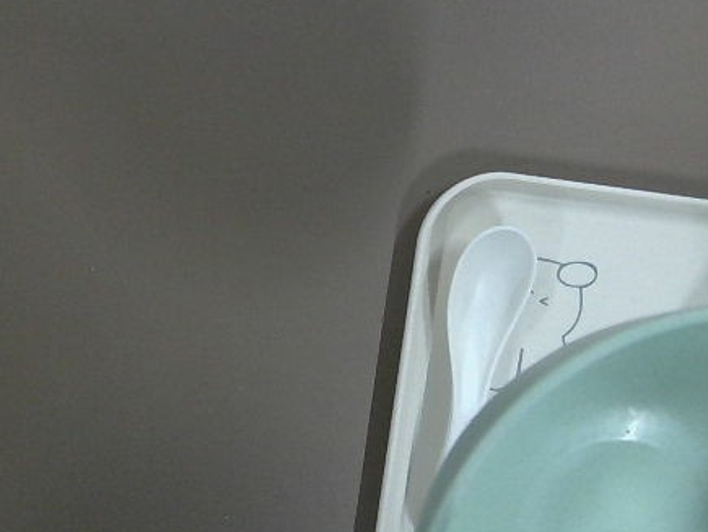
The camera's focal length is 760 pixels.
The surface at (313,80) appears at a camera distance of 309 mm.
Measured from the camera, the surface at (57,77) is 291 mm away.
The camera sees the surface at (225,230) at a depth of 314 mm.
